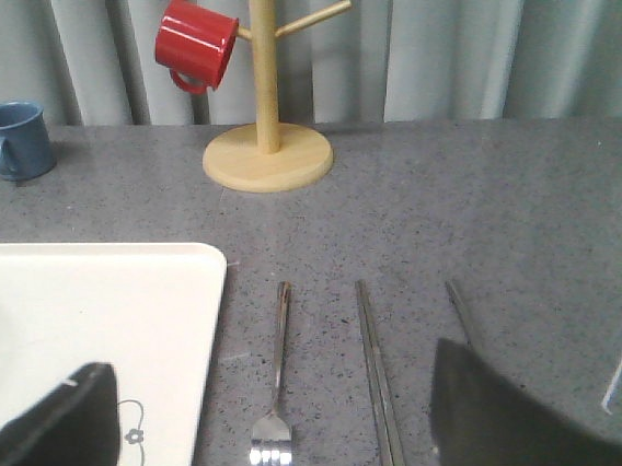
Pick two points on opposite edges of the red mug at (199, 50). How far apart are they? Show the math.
Real span ≈ 7.1 cm
Endpoints: (157, 35), (228, 61)
Span in the image = √((228 - 157)² + (61 - 35)²) = 76 px
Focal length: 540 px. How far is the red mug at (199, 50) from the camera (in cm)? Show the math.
Depth = focal length × real span / span in the image = 540 × 7.1 / 76 = 50.4 cm
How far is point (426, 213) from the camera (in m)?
0.517
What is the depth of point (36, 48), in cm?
68.4
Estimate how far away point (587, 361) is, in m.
0.370
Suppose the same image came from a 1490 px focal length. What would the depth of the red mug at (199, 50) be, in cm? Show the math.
Depth = focal length × real span / span in the image = 1490 × 7.1 / 76 = 139.2 cm
